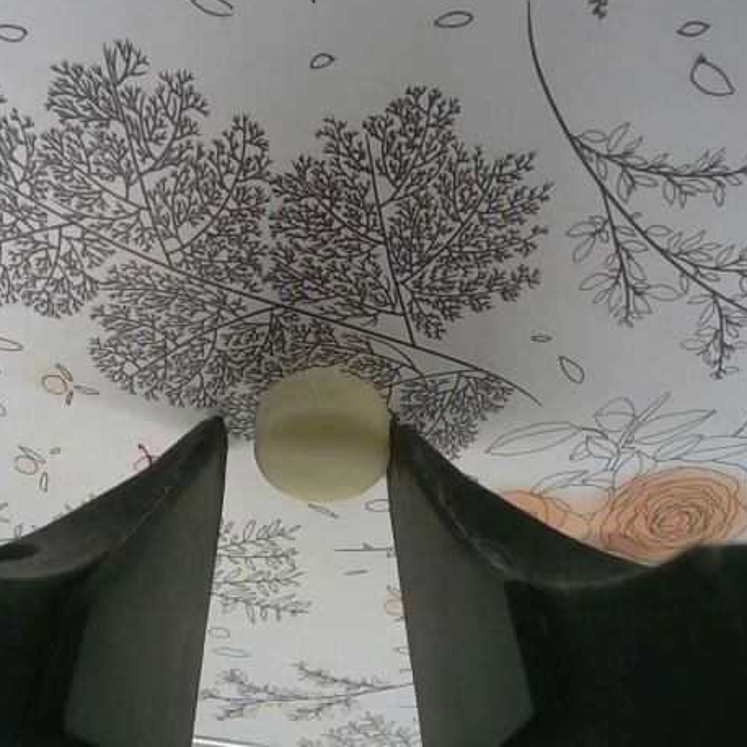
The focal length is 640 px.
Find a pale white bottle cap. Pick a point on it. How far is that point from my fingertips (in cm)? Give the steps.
Where the fingertips would meet: pixel (303, 435), depth ~ 14.9 cm
Pale white bottle cap: pixel (320, 444), depth ~ 13.6 cm
Forward = object depth - fingertip depth = 13.6 - 14.9 = -1.3 cm
Right of the fingertips ~ 0.4 cm
Down from the fingertips ~ 0.0 cm
Straight-line distance = sqrt(forward**2 + right**2 + down**2) = sqrt((-1.3)**2 + 0.4**2 + 0.0**2) = 1.4 cm
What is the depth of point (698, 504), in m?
0.159
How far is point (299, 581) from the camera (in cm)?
18.1
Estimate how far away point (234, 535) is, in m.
0.171
